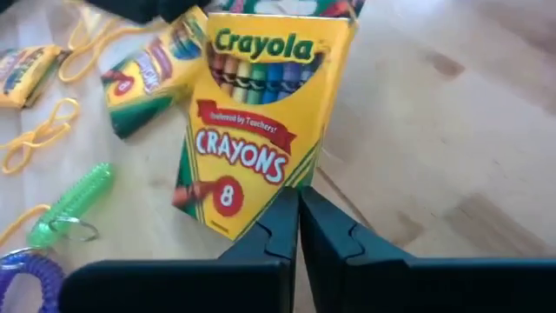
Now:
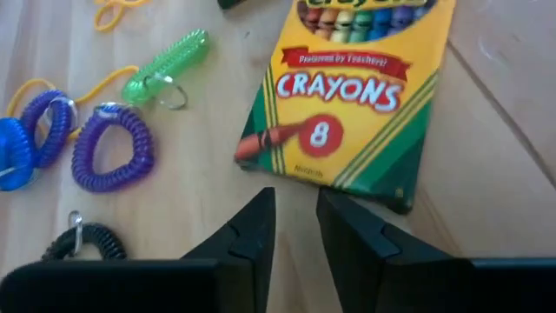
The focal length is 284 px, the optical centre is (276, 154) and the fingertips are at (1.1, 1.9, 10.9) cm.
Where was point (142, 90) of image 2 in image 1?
[49, 233]
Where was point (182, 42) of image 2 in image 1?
[88, 176]
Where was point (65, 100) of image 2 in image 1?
out of view
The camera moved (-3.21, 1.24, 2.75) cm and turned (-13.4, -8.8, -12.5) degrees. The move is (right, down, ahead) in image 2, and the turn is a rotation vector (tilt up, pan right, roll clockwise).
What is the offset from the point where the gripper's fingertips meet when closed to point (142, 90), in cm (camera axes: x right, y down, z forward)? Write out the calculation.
Same point in image 1: (49, 233)
Lens distortion: small
With the camera's turn undone = (49, 233) rotated by (13.4, 8.8, 12.5) degrees = (113, 120)
Parallax in y = 120 − 90 = 30 px
Pixels from centre = 120 − 154 = -34 px
Depth = (focal length × move down − pixels from centre × move ahead) ÷ parallax = (284 × 1.24 − (-34) × 2.75) ÷ 30 = (352.16 − (-93.5)) ÷ 30 = 445.66 ÷ 30 = 14.9 cm
Right of the camera = (x − centre x) × depth ÷ focal length = (142 − 276) × 14.9 ÷ 284 = -7.0 cm
Down from the camera = (y − centre y) × depth ÷ focal length = (90 − 154) × 14.9 ÷ 284 = -3.4 cm
From the fingertips = (right, down, depth) − fingertips = (-7.0, -3.4, 14.9) − (1.1, 1.9, 10.9) = (-8.1, -5.3, 4.0) cm
Between the fingers? no
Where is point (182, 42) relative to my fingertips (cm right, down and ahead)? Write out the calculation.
Same point in image 1: (88, 176)
Lens distortion: small
With the camera's turn undone = (88, 176) rotated by (13.4, 8.8, 12.5) degrees = (148, 76)
Parallax in x = 148 − 182 = -34 px
Pixels from centre = 148 − 276 = -128 px
Depth = (focal length × move right − pixels from centre × move ahead) ÷ parallax = (284 × (-3.21) − (-128) × 2.75) ÷ (-34) = (-911.64 − (-352)) ÷ (-34) = -559.64 ÷ (-34) = 16.5 cm
Right of the camera = (x − centre x) × depth ÷ focal length = (182 − 276) × 16.5 ÷ 284 = -5.5 cm
Down from the camera = (y − centre y) × depth ÷ focal length = (42 − 154) × 16.5 ÷ 284 = -6.5 cm
From the fingertips = (right, down, depth) − fingertips = (-5.5, -6.5, 16.5) − (1.1, 1.9, 10.9) = (-6.6, -8.4, 5.6) cm
Between the fingers? no
